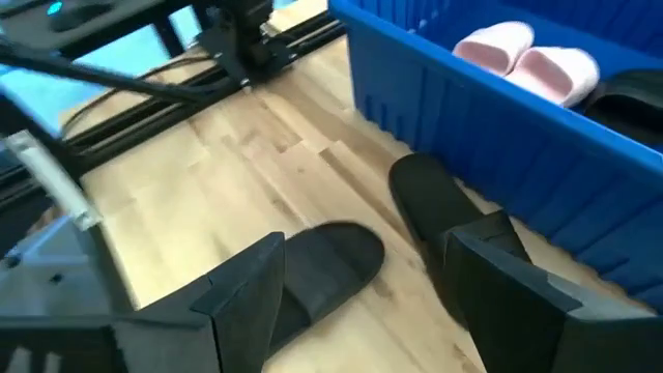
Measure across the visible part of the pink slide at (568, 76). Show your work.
Real size: about 11.0 cm
Edge pixels: (523, 55), (593, 88)
Apparent size = sqrt((593 - 523)^2 + (88 - 55)^2) = 77 px
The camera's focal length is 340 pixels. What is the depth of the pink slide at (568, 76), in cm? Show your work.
Distance = focal length * real size / apparent size = 340 * 11.0 / 77 = 48.6 cm
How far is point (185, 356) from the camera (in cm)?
4.9
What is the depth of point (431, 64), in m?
0.337
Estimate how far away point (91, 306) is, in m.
0.427
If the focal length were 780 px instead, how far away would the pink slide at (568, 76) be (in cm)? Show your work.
Distance = focal length * real size / apparent size = 780 * 11.0 / 77 = 111.4 cm
